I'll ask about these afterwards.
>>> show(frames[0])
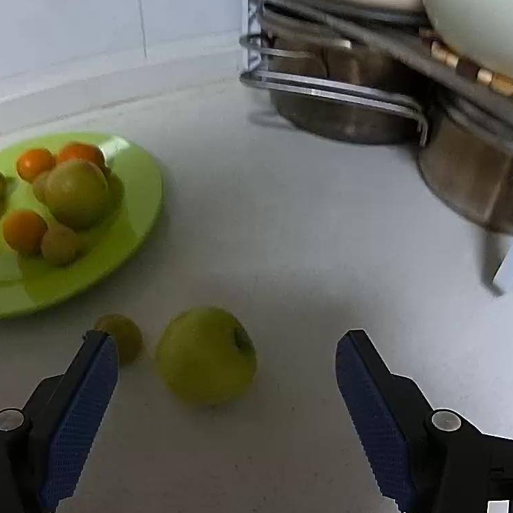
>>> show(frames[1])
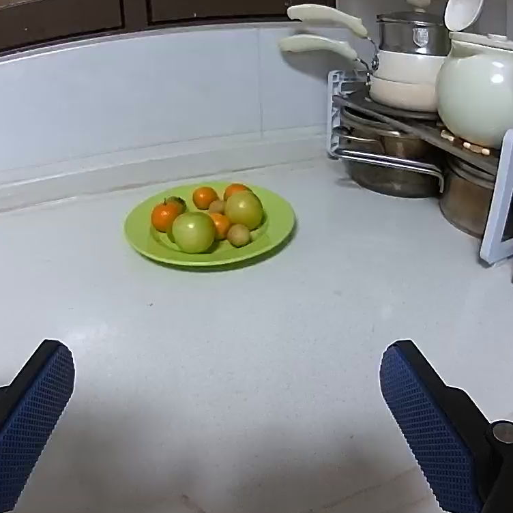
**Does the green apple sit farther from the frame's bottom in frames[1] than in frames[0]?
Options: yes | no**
yes

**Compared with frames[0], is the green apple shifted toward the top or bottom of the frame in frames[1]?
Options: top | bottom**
top

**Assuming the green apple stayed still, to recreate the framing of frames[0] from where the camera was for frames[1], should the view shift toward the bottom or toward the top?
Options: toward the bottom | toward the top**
toward the top

